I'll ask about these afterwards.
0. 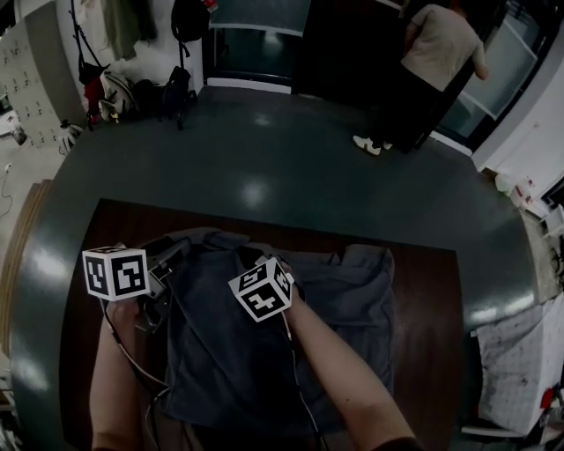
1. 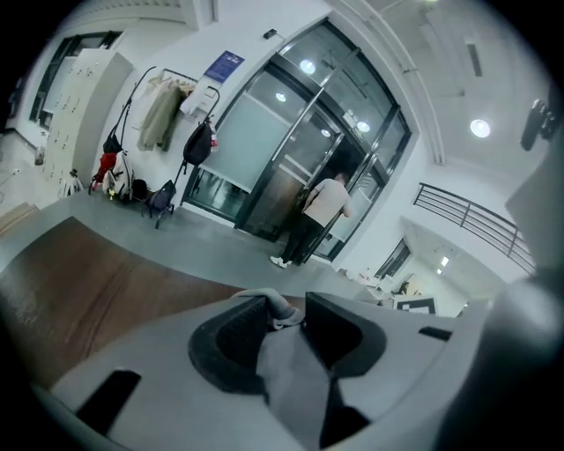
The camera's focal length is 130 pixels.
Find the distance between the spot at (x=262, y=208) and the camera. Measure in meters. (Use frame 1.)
About 2.18 m
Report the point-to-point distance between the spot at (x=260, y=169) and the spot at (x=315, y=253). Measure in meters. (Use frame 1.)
About 2.21 m
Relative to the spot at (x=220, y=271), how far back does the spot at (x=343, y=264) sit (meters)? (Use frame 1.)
About 1.90 m
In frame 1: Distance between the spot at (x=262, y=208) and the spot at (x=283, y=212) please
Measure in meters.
About 0.39 m
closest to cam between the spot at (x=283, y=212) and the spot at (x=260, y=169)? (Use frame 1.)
The spot at (x=260, y=169)
